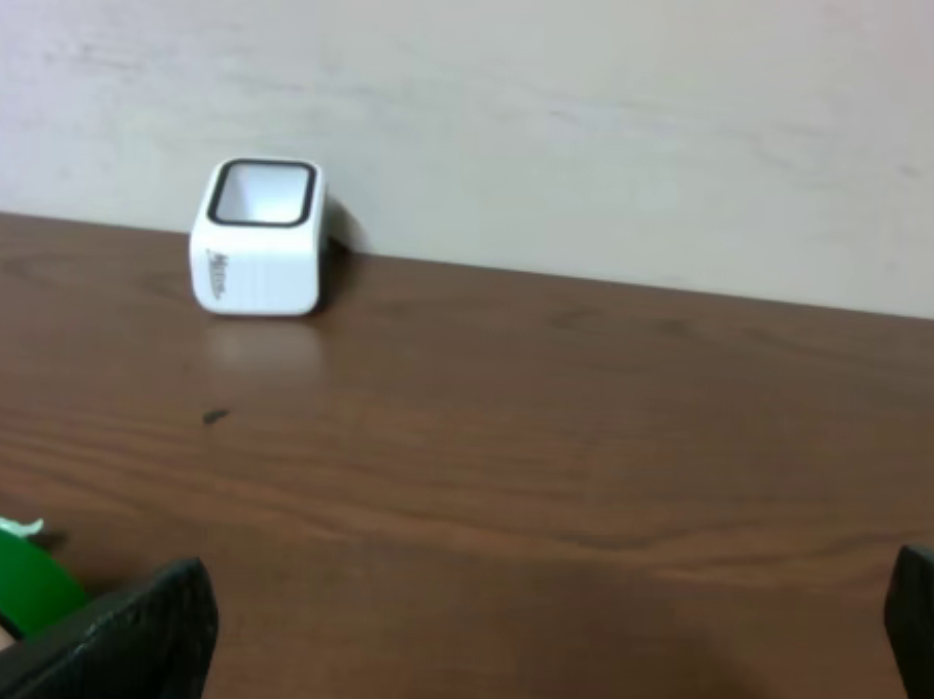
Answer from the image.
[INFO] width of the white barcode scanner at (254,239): 8.7 cm
